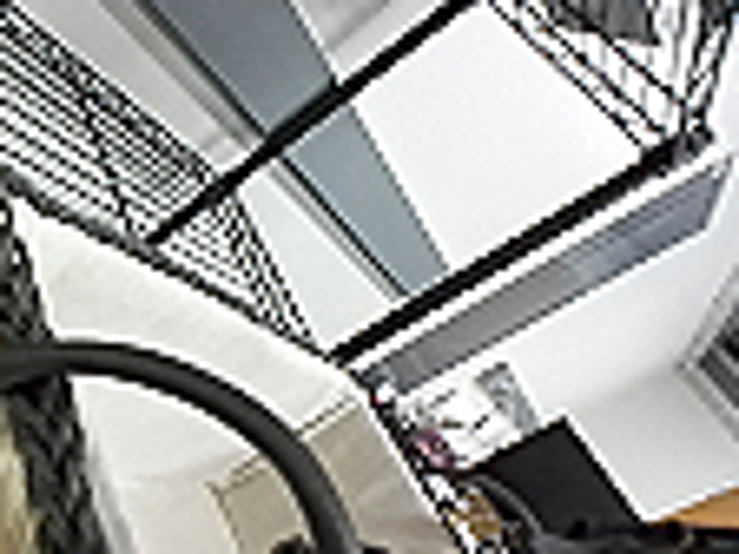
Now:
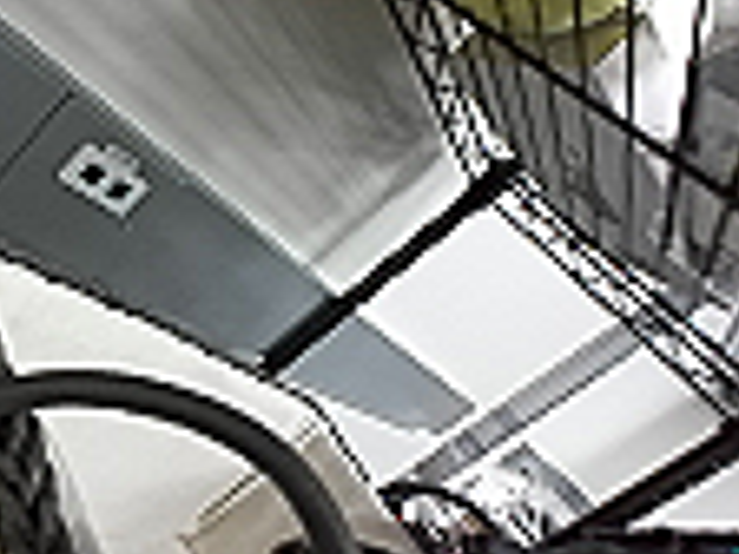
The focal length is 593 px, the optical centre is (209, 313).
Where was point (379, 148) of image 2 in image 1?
out of view
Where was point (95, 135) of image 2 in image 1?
out of view
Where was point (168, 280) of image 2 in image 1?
[200, 7]
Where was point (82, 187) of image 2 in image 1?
out of view
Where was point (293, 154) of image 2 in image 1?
out of view
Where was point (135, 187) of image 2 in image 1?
out of view
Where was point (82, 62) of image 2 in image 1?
out of view
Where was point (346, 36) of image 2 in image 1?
out of view
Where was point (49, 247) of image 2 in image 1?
out of view
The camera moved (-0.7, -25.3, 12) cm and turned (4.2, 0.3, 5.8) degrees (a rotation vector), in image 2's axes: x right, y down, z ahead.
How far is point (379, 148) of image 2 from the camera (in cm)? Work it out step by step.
In image 1: out of view, so can't triangulate
Depth ≈ 62.0 cm
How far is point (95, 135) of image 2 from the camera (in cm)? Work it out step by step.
In image 1: out of view, so can't triangulate
Depth ≈ 40.1 cm
